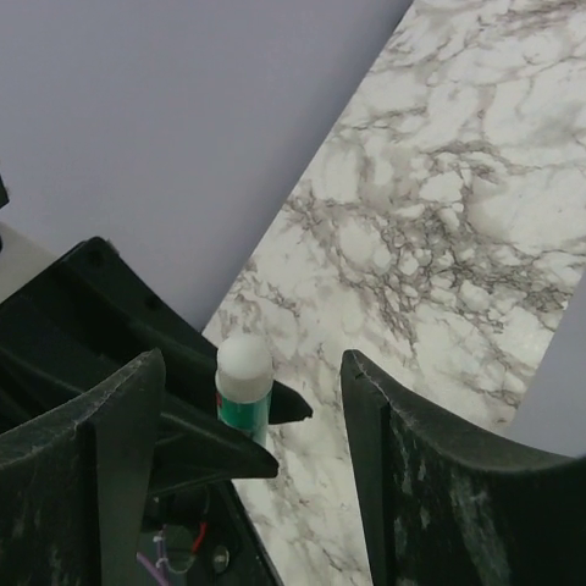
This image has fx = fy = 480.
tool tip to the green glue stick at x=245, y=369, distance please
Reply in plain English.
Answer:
The green glue stick at x=245, y=369 lies roughly 7 millimetres from the fingertips.
